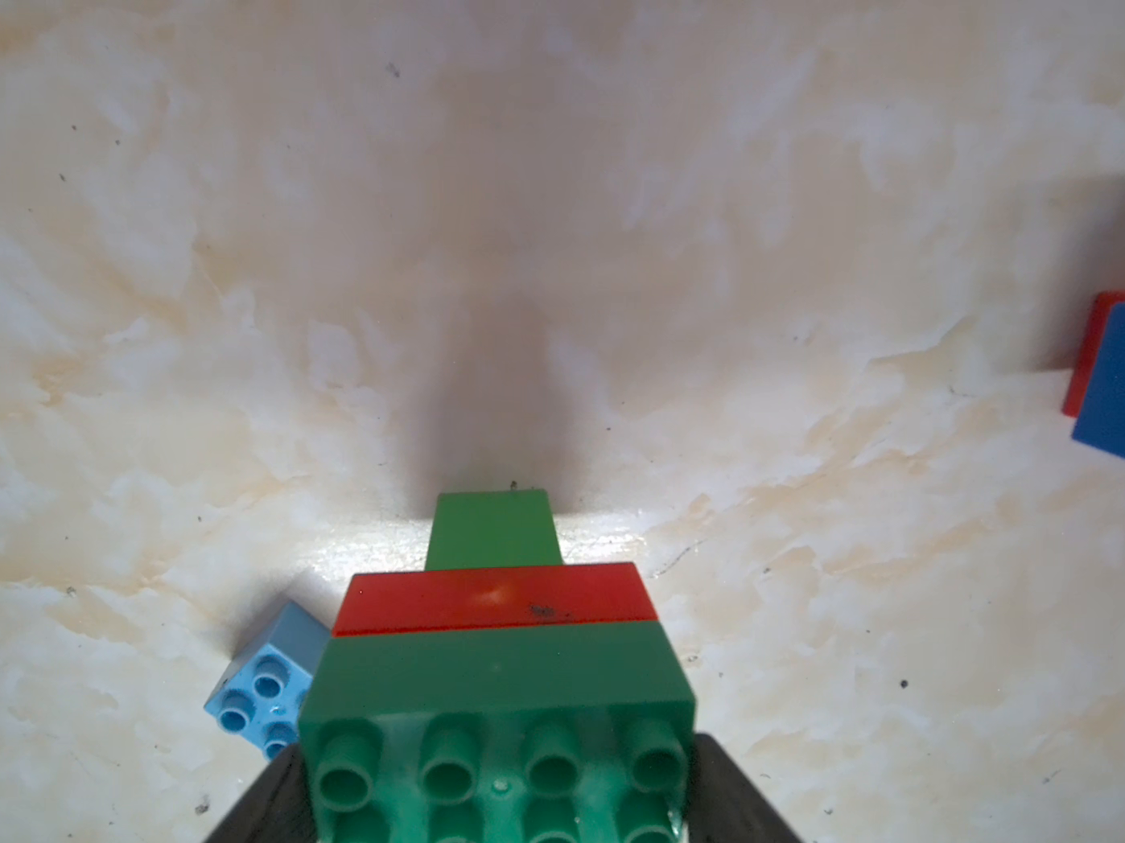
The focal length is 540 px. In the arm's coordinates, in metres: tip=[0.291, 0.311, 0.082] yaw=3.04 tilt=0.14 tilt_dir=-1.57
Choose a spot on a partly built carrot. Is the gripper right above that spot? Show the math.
Partly built carrot: pixel (494, 597)
Going straight down, the gripper lands at: (507, 776)
Offset right in the picture ≈ -0.002 m
Offset up in the picture ≈ 0.023 m
Picture right, in the arm's axes = (cos(yaw), sin(yaw)) = (cos(3.04), sin(3.04)) = (-0.995, 0.101)
Picture up, in the arm's axes = (-sin(yaw), cos(yaw)) = (-0.101, -0.995)
Move = offset right × picture right + offset up × picture up = -0.002 × (-0.995, 0.101) + 0.023 × (-0.101, -0.995) = (0.000, -0.023) m
New position = tip + move = (0.291, 0.311) + (0.000, -0.023) = (0.291, 0.288) m
Length of the move = √(0.000² + (-0.023)²) = 0.023 m
Lined up (within 0.02 m)? 0.023 ≥ 0.02, so no
